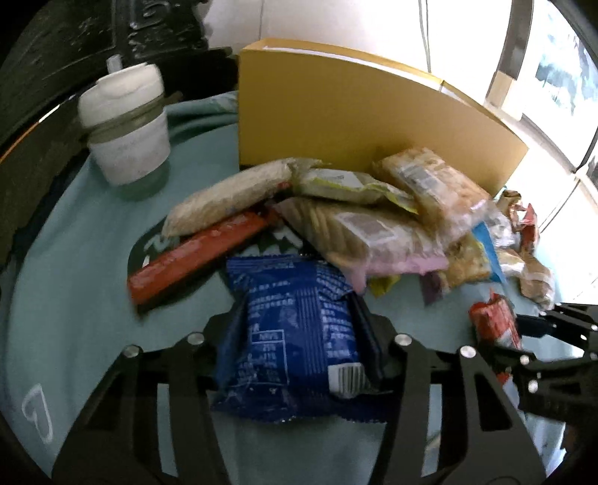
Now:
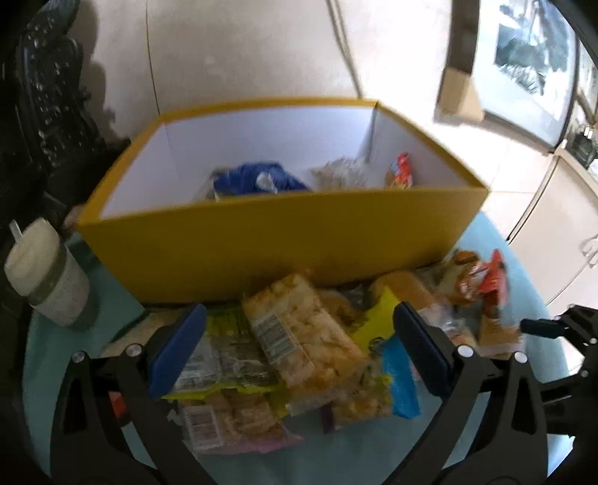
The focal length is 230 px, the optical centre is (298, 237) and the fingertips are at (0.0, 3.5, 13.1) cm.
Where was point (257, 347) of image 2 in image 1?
[403, 186]
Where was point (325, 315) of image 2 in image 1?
[453, 170]
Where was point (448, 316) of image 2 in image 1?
[509, 230]
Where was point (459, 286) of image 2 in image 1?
[509, 211]
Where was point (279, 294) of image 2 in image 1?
[414, 155]
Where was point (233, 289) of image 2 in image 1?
[360, 155]
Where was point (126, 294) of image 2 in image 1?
[211, 165]
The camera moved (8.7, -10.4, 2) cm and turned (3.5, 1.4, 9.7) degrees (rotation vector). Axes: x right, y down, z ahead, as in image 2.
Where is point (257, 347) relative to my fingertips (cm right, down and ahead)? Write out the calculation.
In image 1: (403, 186)
Lens distortion: too large to triangulate
Estimated depth: about 13.9 cm
Right of the camera: about -2.7 cm
Down from the camera: about 7.3 cm
Offset = (right, down, depth) - fingertips = (-2.7, 7.3, 13.9) - (0.0, 3.5, 13.1) = (-2.7, 3.8, 0.8) cm
Is that point where the fingertips would close? no
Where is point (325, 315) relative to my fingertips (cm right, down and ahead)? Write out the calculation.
In image 1: (453, 170)
Lens distortion: too large to triangulate
Estimated depth: about 12.3 cm
Right of the camera: about 1.5 cm
Down from the camera: about 4.4 cm
Offset = (right, down, depth) - fingertips = (1.5, 4.4, 12.3) - (0.0, 3.5, 13.1) = (1.5, 0.9, -0.8) cm
Is that point where the fingertips would close? yes
